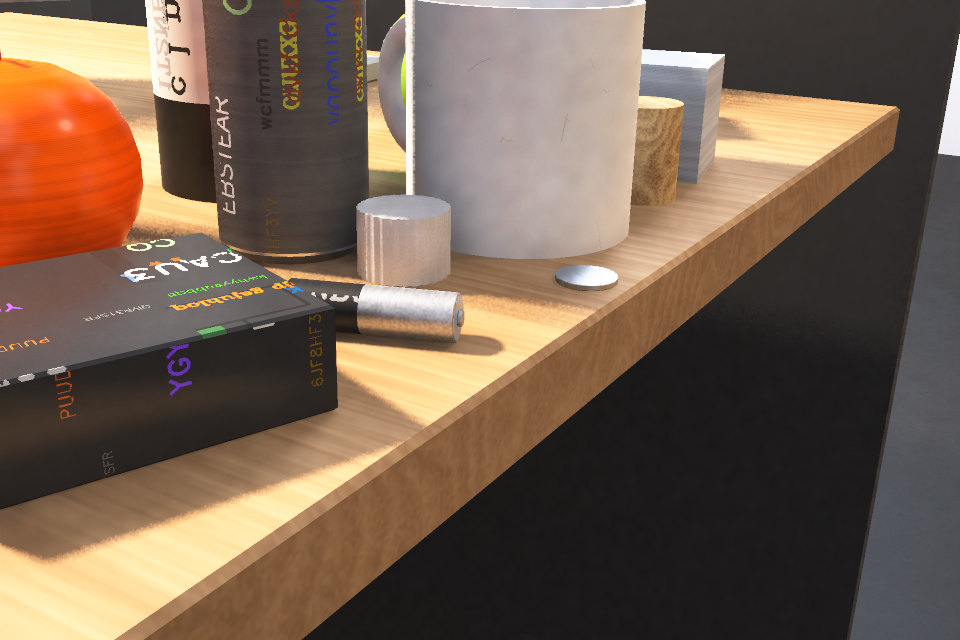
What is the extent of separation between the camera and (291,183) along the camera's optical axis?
1.134 feet

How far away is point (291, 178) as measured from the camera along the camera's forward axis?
0.34 m

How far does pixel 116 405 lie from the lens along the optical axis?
221 mm

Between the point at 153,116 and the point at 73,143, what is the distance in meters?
0.31

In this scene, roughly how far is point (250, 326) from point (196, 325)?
0.01m

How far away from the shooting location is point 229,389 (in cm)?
23.7

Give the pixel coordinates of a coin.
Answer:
[586,278]

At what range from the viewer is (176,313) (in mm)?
240

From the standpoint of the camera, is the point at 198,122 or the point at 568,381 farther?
the point at 198,122

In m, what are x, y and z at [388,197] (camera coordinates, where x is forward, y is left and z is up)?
(0.358, 0.031, 0.041)

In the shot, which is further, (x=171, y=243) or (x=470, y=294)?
(x=470, y=294)

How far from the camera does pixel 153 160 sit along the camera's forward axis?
49.8 centimetres

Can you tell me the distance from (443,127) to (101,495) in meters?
0.19

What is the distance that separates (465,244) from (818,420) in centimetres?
60.9

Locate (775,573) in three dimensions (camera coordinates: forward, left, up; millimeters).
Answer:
(963, -269, -231)

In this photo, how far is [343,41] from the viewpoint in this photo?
0.34 m

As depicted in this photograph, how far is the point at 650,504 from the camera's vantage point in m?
1.01

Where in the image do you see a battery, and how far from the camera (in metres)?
(390, 310), 0.293 metres

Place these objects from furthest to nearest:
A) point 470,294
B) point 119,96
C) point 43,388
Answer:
point 119,96, point 470,294, point 43,388
